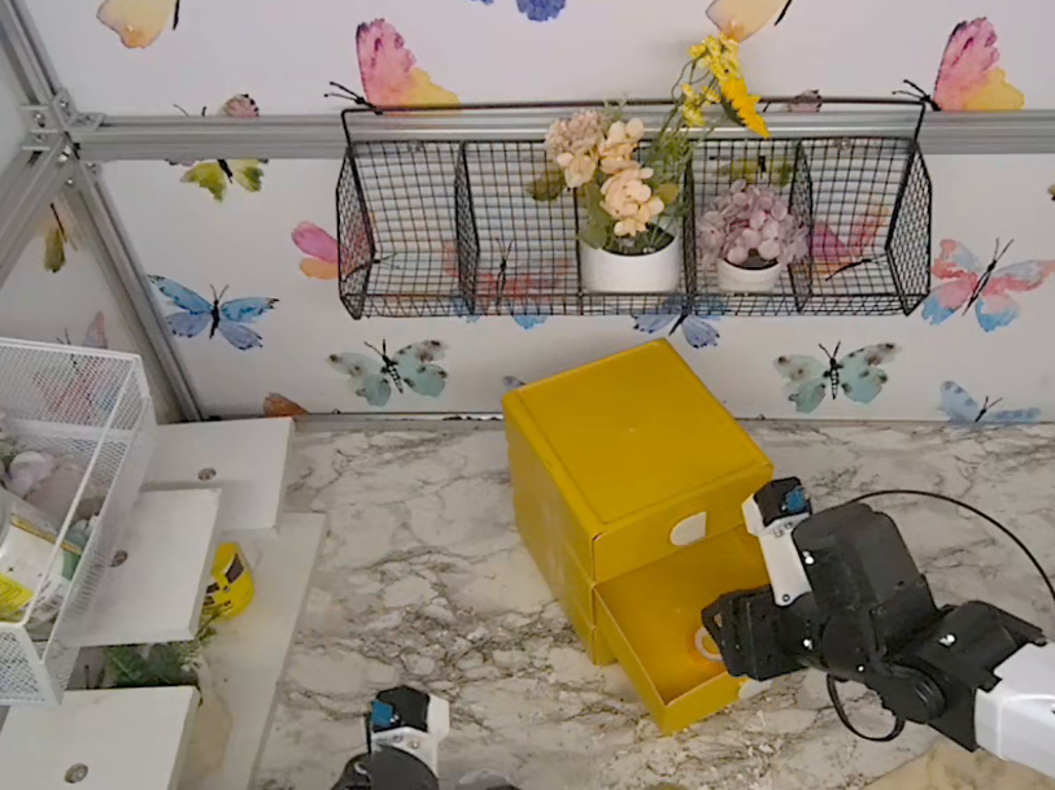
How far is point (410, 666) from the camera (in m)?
1.02
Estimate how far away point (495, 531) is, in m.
1.13
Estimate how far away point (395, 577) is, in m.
1.09
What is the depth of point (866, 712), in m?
0.99
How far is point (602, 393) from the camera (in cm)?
96.0
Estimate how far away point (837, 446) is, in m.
1.22
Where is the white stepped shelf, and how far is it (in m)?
(230, 581), 0.997 m
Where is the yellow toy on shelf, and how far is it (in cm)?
(231, 575), 99.2 cm
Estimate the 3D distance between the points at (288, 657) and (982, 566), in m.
0.76
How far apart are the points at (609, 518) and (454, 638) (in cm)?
27.9
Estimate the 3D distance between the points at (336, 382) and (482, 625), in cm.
39.8
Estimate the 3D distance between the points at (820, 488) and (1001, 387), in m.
0.27
